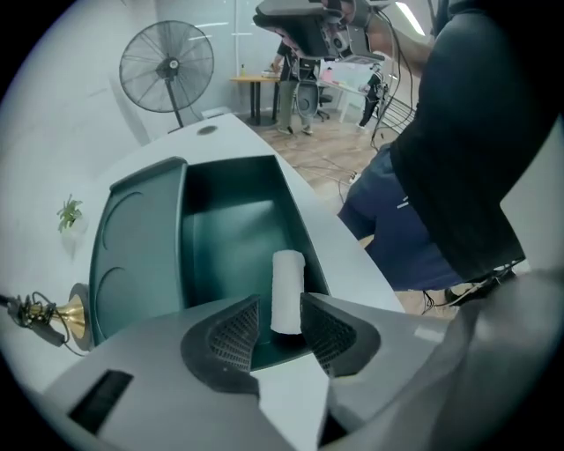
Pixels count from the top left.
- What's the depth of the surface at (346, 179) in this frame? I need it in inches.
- 50.0 inches, roughly.
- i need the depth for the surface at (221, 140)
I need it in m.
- Close to 0.297 meters.
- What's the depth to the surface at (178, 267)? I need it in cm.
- Roughly 9.8 centimeters.
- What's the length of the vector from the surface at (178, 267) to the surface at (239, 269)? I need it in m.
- It's about 0.078 meters.
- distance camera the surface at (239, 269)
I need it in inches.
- It's about 6.5 inches away.
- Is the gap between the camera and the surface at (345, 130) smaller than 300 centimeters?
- yes
